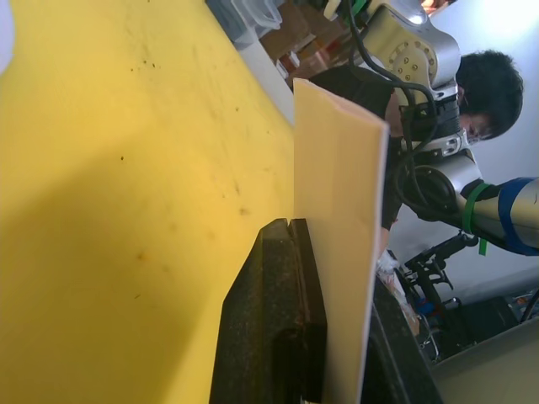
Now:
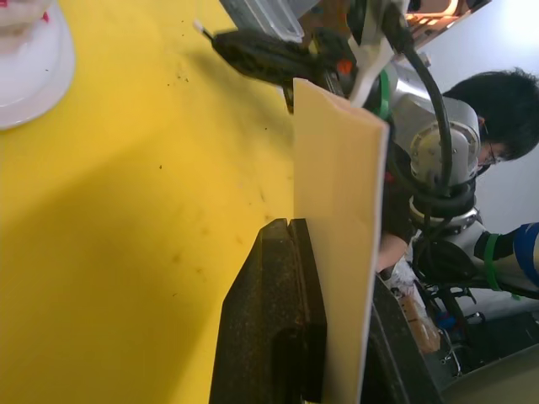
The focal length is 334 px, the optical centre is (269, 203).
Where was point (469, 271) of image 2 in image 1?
moved
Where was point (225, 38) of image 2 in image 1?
moved
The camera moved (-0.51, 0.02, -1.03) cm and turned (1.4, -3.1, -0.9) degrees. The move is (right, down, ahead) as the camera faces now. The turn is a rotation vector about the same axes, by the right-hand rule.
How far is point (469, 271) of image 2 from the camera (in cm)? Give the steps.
In image 1: it moved, so can't triangulate
Depth by eye ≈ 34.2 cm
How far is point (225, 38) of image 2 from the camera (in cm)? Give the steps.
In image 1: it moved, so can't triangulate
Depth by eye ≈ 24.4 cm
